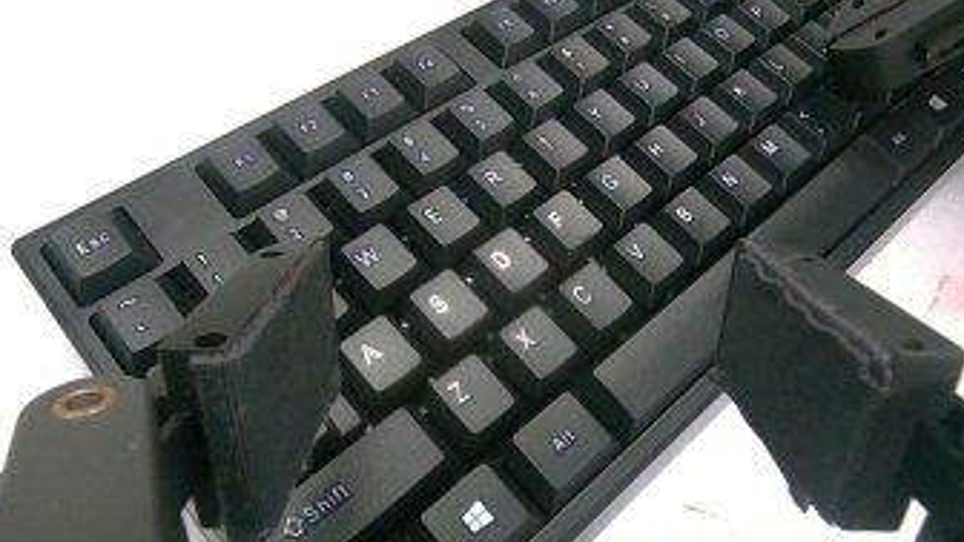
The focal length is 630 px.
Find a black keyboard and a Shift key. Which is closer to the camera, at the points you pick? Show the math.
Black keyboard: pixel (532, 173), depth: about 16.2 cm
Shift key: pixel (345, 506), depth: about 11.8 cm
Depths: 11.8 < 16.2
Closer: Shift key
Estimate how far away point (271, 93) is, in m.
0.187
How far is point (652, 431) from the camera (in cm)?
13.6
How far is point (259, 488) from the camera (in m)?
0.082
